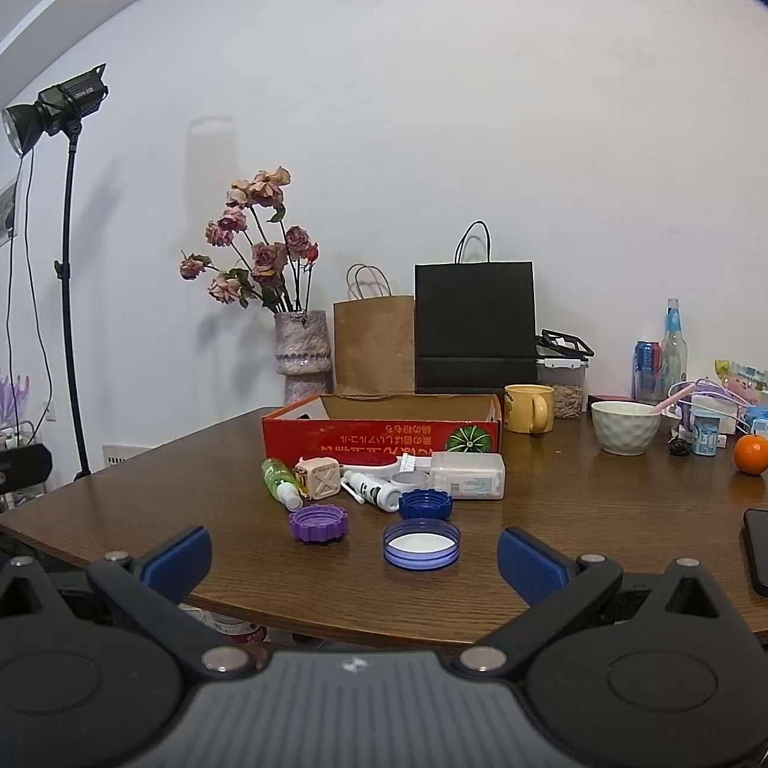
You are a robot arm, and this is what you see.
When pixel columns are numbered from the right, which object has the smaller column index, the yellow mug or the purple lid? The yellow mug.
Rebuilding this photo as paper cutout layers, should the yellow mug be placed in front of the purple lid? No.
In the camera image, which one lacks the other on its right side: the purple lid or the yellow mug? The yellow mug.
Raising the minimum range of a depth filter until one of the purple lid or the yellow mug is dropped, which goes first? The purple lid.
